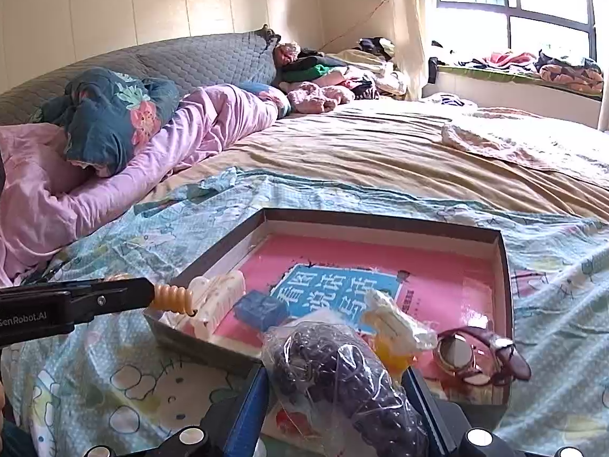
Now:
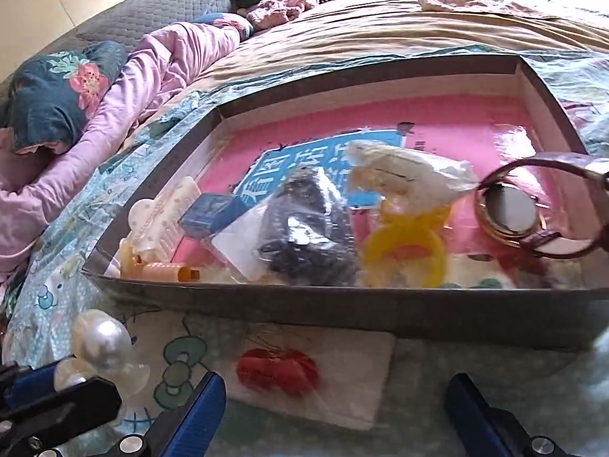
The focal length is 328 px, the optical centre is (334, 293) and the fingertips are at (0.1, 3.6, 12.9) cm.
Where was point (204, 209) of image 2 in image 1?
[256, 304]
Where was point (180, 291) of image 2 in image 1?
[230, 356]
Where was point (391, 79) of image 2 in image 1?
[400, 230]
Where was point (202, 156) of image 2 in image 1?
[245, 248]
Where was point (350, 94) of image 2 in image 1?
[368, 234]
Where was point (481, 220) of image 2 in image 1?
[436, 357]
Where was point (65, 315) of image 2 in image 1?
[103, 337]
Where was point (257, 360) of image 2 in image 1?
[285, 416]
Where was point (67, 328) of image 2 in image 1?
[107, 350]
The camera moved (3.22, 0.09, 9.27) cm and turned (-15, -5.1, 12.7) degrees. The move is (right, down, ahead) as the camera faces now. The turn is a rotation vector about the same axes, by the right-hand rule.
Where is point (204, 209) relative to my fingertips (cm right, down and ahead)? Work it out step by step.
Match in image 1: (256, 304)
Lens distortion: too large to triangulate
Depth ≈ 18.4 cm
Right of the camera ≈ -7.9 cm
Down from the camera ≈ -5.1 cm
Offset = (right, down, depth) - fingertips = (-7.9, -5.1, 18.4) - (0.1, 3.6, 12.9) = (-8.0, -8.7, 5.5) cm
Would closing now pinch that exact spot? no
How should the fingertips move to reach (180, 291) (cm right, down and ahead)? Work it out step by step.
Match in image 1: (230, 356)
Lens distortion: too large to triangulate
Depth ≈ 14.0 cm
Right of the camera ≈ -7.2 cm
Down from the camera ≈ -0.1 cm
Offset = (right, down, depth) - fingertips = (-7.2, -0.1, 14.0) - (0.1, 3.6, 12.9) = (-7.3, -3.7, 1.1) cm
Would closing now pinch that exact spot? no
